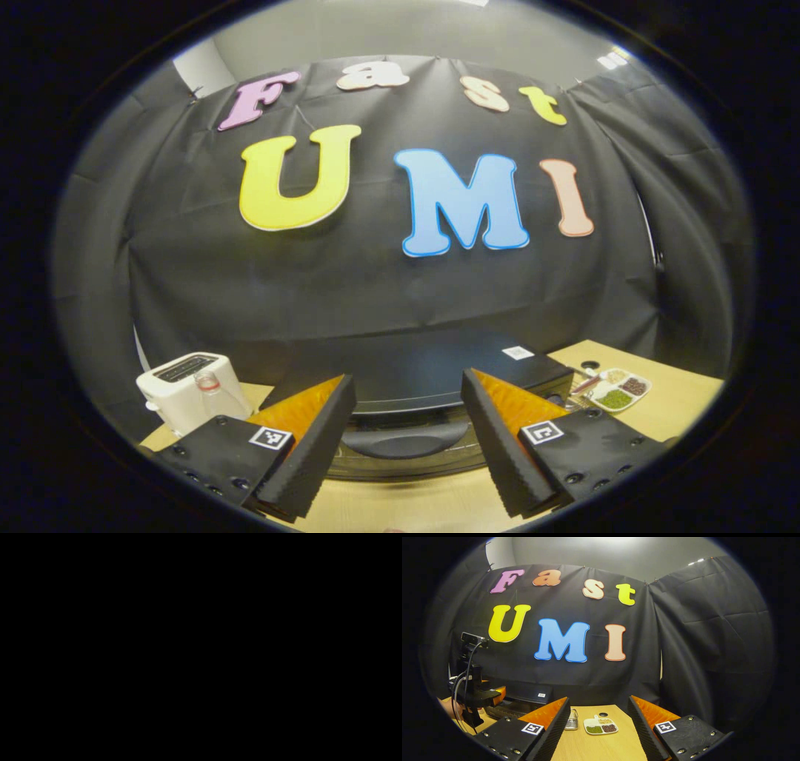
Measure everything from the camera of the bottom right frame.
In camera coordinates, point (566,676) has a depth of 71 cm.
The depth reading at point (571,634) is 75 cm.
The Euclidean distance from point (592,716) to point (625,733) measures 22 cm.
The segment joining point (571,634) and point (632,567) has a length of 128 cm.
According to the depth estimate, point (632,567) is 112 cm from the camera.
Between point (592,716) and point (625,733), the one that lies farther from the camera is point (592,716).
